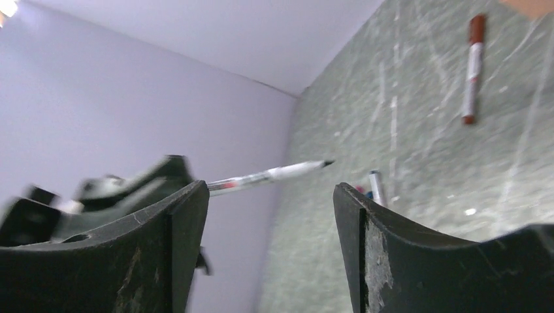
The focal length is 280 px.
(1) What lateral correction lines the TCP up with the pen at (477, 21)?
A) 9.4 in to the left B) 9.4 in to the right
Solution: B
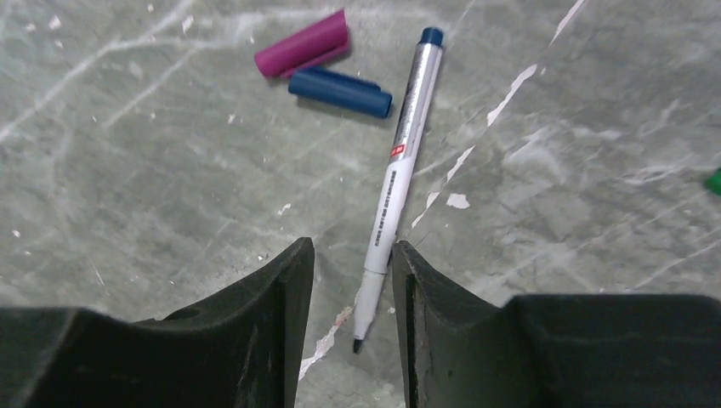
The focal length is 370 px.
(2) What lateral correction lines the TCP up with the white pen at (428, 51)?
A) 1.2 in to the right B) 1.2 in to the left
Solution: A
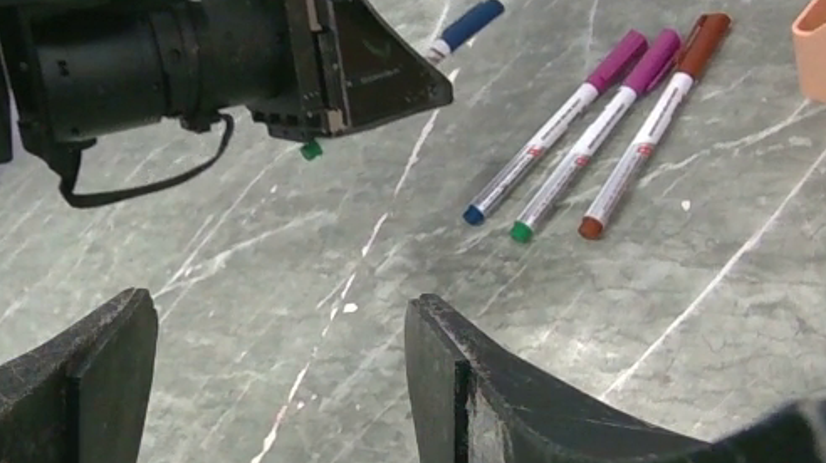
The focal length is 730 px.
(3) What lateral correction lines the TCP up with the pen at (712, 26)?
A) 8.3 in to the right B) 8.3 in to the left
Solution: A
